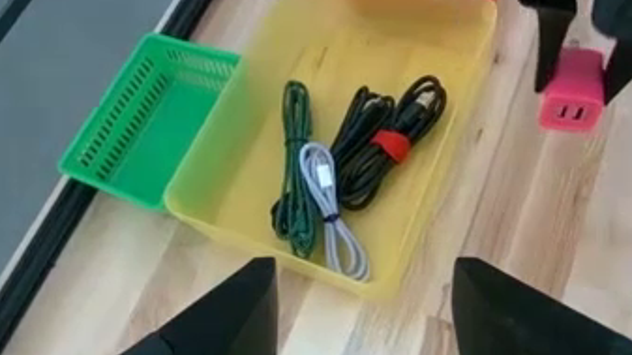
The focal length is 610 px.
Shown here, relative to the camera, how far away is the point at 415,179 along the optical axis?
1.627 ft

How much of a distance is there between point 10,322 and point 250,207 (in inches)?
8.77

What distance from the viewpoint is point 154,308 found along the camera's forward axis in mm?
492

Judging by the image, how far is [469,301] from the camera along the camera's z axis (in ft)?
0.316

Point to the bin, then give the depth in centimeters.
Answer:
(237, 139), 52.7 centimeters

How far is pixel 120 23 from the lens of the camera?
1891mm

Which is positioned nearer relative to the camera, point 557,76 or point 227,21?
point 557,76

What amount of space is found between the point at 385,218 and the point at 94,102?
1.467m

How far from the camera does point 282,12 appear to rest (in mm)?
538

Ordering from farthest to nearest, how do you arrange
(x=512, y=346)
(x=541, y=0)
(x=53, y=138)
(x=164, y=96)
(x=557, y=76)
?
1. (x=53, y=138)
2. (x=164, y=96)
3. (x=557, y=76)
4. (x=541, y=0)
5. (x=512, y=346)

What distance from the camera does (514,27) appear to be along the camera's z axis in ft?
1.792

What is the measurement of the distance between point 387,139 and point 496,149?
0.090 metres

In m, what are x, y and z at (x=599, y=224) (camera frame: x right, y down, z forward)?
(0.209, 0.035, 0.448)

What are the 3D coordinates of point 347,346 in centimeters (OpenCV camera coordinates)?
(2.3, 12.4, 44.7)

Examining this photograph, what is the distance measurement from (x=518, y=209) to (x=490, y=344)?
40.0 centimetres

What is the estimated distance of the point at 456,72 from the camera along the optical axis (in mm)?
535

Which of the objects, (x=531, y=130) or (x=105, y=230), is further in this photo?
(x=105, y=230)

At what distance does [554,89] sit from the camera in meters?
0.358
